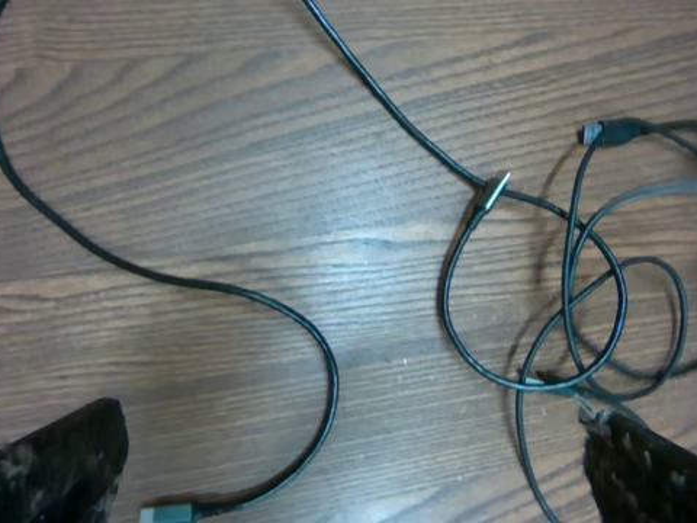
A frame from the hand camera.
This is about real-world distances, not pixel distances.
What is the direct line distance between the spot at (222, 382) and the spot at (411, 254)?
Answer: 138 mm.
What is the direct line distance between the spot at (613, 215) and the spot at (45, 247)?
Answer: 360 mm.
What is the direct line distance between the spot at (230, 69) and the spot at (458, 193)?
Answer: 164 mm.
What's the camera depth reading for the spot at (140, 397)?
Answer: 272 mm.
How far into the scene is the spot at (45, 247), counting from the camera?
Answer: 273 mm.
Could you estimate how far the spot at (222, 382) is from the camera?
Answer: 279 mm.
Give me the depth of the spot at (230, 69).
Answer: 295 mm.
